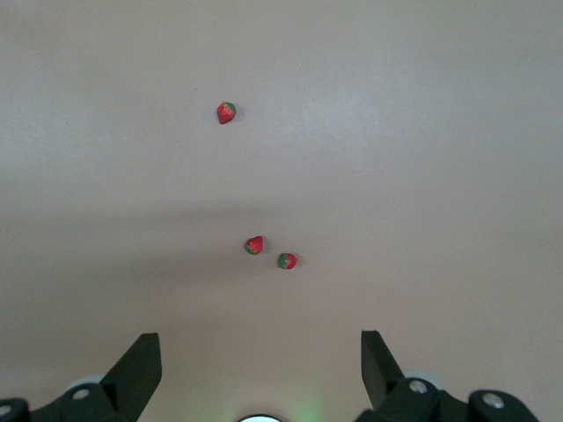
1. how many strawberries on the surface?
Three
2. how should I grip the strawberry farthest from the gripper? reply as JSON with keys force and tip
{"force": "low", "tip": "close slowly around the sides and stop at light contact so it doesn't bruise"}
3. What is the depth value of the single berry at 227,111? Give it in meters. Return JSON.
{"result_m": 0.595}
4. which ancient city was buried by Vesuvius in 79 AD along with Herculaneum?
Pompeii
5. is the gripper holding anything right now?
No, nothing between the fingers
